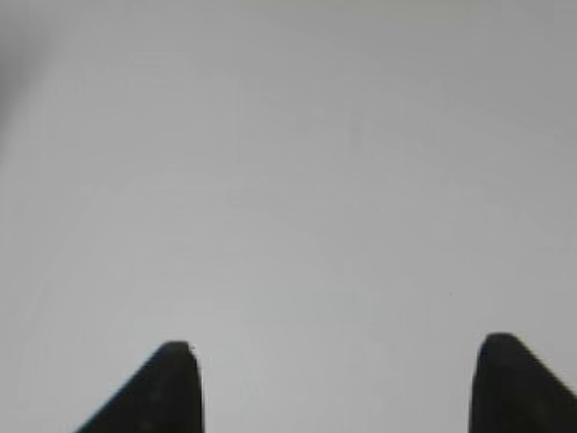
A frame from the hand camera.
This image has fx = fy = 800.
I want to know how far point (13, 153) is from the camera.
44 cm.

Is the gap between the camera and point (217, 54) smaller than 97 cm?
Yes.

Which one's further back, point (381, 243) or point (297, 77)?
Point (297, 77).

